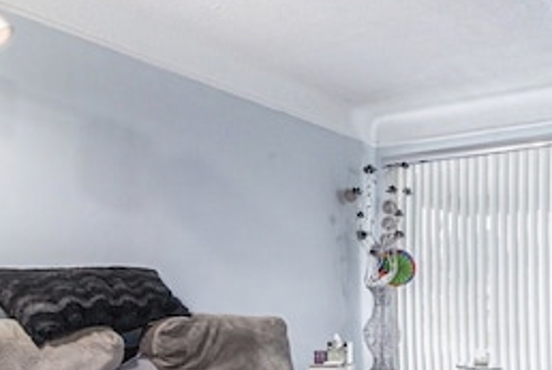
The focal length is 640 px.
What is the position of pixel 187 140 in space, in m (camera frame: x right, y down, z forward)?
(-0.49, -0.24, 4.05)

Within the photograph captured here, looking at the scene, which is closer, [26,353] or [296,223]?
[26,353]

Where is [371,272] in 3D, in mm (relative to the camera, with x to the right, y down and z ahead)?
(775, 706, 5066)

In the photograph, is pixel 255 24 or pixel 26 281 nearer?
pixel 26 281

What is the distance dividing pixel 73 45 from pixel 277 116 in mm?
1447

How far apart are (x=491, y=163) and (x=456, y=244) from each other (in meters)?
0.67

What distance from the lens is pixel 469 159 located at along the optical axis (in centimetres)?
485

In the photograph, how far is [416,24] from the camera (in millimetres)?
3610

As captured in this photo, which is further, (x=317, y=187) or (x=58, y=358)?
(x=317, y=187)

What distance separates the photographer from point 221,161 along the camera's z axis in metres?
4.22

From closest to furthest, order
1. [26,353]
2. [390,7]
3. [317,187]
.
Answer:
[26,353] < [390,7] < [317,187]

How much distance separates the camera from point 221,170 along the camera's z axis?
13.8 feet

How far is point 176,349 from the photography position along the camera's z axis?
3318 mm

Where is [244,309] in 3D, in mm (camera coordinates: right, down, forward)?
(-186, 815, 4199)

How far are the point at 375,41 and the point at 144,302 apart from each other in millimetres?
1981

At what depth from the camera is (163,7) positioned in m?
3.70

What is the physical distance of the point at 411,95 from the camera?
4.85 m

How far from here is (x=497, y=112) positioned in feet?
15.5

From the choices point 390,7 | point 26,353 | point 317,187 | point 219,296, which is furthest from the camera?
point 317,187

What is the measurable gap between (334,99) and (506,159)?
1.38m

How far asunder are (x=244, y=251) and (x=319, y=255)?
0.76 metres

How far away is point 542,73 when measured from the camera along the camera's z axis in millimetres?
4179

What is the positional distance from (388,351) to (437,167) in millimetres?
1518
